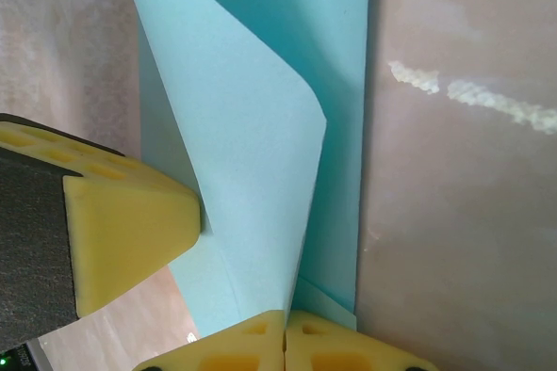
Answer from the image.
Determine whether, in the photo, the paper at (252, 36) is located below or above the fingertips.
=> Above
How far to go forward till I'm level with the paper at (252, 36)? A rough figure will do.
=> 2 centimeters
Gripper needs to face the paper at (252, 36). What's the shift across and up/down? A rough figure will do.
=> Left by 1 centimeter, then up by 7 centimeters
